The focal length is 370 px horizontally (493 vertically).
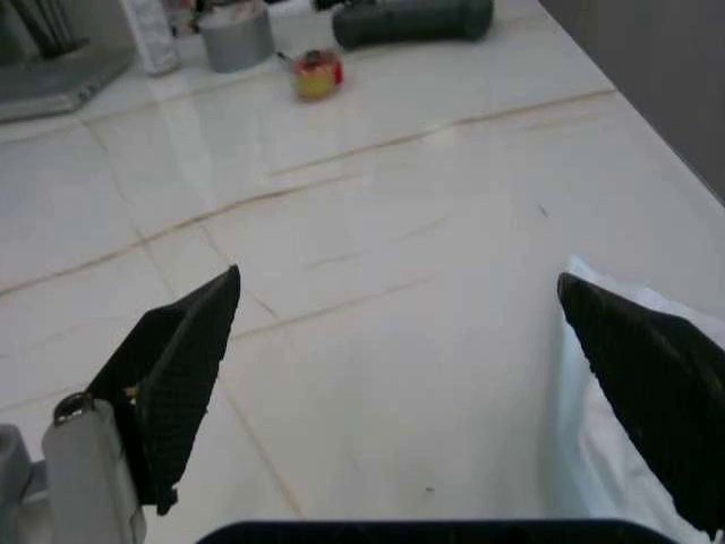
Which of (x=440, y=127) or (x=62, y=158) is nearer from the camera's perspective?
(x=440, y=127)

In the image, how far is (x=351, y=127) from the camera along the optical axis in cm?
40.6

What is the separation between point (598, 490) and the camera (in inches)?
6.15

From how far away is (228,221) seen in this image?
0.33 meters

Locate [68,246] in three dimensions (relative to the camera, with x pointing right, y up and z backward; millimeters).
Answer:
(-275, 16, -344)

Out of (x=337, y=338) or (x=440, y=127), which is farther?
(x=440, y=127)

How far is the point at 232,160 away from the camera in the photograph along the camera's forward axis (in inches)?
15.82

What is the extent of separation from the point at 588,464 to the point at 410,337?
0.10 metres

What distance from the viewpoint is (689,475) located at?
75mm

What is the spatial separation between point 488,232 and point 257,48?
47.5 cm

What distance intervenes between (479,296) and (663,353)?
153 millimetres

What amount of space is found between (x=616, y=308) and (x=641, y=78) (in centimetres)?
77.3

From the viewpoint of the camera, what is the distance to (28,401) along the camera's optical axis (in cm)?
23.4

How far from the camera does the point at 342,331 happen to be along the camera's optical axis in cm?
23.2

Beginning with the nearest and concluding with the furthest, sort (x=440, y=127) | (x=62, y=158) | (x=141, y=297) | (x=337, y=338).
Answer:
(x=337, y=338)
(x=141, y=297)
(x=440, y=127)
(x=62, y=158)

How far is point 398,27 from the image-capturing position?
51.2cm

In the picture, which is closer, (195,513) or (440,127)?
(195,513)

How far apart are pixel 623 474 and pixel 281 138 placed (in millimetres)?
373

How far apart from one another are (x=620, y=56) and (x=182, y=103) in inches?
31.63

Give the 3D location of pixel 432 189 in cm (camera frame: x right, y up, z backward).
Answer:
(6.2, 5.1, -31.1)

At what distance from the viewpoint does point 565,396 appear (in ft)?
0.60

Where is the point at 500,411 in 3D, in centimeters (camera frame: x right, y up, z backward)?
(7.1, -5.4, -18.4)

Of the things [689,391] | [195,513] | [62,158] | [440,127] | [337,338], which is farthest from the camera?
[62,158]
